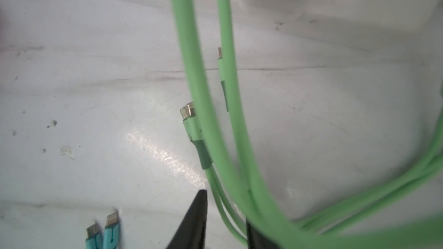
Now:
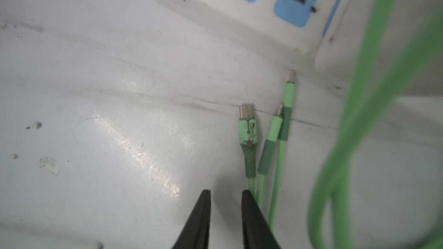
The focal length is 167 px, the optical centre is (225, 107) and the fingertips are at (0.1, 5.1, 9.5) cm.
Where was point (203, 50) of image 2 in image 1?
[161, 28]
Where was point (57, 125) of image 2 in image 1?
[67, 120]
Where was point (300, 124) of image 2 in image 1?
[261, 71]
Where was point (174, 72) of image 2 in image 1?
[143, 54]
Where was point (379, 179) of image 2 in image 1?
[354, 108]
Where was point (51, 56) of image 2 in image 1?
[52, 67]
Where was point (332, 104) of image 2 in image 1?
[284, 43]
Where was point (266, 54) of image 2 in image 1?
[211, 14]
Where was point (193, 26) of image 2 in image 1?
[150, 10]
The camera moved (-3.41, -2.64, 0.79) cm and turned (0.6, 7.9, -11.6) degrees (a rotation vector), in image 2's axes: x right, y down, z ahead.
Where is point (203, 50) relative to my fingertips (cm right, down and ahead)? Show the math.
Match in image 1: (161, 28)
Lens distortion: small
With the camera's turn undone = (161, 28) rotated by (-0.6, -7.9, 11.6) degrees = (152, 11)
Parallax in x = 152 − 203 = -51 px
Pixels from centre = 152 − 225 = -73 px
Depth = (focal length × move right − pixels from centre × move ahead) / parallax = (167 × (-3.41) − (-73) × 0.79) / (-51) = (-569.47 − (-57.67)) / (-51) = -511.8 / (-51) = 10.0 cm
Right of the camera ≈ -1.4 cm
Down from the camera ≈ -3.2 cm
From the fingertips = (right, down, depth) − fingertips = (-1.4, -3.2, 10.0) − (0.1, 5.1, 9.5) = (-1.5, -8.3, 0.5) cm
Is that point where the fingertips would close? no
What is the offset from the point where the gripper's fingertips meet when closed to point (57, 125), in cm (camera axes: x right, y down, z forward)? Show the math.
Match in image 1: (67, 120)
Lens distortion: small
With the camera's turn undone = (67, 120) rotated by (-0.6, -7.9, 11.6) degrees = (17, 84)
Parallax in y = 84 − 125 = -41 px
Pixels from centre = 84 − 107 = -23 px
Depth = (focal length × move down − pixels from centre × move ahead) / parallax = (167 × (-2.64) − (-23) × 0.79) / (-41) = (-440.88 − (-18.17)) / (-41) = -422.71 / (-41) = 10.3 cm
Right of the camera = (x − centre x) × depth / focal length = (57 − 225) × 10.3 / 167 = -10.4 cm
Down from the camera = (y − centre y) × depth / focal length = (125 − 107) × 10.3 / 167 = 1.1 cm
From the fingertips = (right, down, depth) − fingertips = (-10.4, 1.1, 10.3) − (0.1, 5.1, 9.5) = (-10.5, -4.0, 0.8) cm
Is that point where the fingertips would close? no
